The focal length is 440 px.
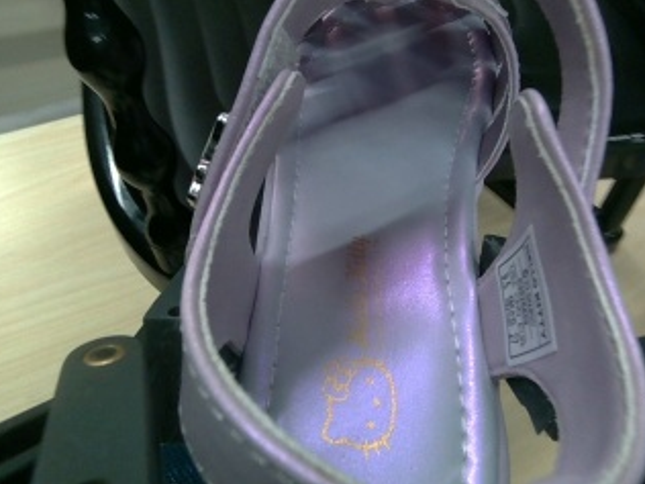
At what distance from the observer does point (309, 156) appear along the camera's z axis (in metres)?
0.112

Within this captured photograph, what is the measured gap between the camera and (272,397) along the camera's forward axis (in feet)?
0.261

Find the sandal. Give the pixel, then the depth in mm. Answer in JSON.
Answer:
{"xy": [378, 303], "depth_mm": 88}

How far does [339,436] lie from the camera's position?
0.076m

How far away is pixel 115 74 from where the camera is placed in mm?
96

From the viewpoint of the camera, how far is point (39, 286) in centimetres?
27.4

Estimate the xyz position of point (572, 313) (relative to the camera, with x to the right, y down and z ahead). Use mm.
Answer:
(36, 10, 64)

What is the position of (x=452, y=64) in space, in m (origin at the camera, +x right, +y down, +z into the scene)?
(0.035, -0.048, 0.120)

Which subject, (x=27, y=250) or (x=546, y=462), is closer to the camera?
(x=546, y=462)

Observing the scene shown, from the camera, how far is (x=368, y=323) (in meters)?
0.086

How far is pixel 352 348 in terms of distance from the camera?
0.084 m

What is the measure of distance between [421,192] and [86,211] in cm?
29.3

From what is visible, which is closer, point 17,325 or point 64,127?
point 17,325

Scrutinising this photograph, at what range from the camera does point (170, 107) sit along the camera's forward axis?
176 millimetres

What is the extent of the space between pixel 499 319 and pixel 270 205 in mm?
55

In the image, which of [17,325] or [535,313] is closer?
[535,313]

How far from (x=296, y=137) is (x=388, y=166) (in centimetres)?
2.6

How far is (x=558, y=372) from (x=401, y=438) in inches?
1.09
